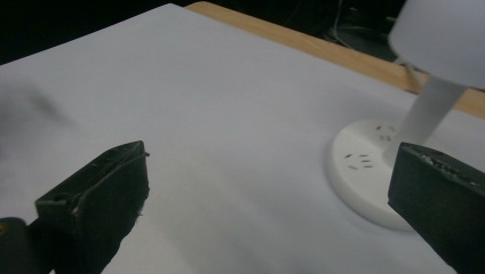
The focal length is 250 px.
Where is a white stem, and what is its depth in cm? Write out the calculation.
Position in the image: (442, 93)
Edge pixels: (408, 112), (432, 131)
Apparent size = sqrt((432 - 408)^2 + (131 - 112)^2) = 31 px
Physical size: about 2.3 cm
Depth = focal length * physical size / apparent size = 250 * 2.3 / 31 = 18.5 cm
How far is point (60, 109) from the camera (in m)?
0.343
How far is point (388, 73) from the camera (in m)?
0.404
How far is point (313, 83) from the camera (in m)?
0.365
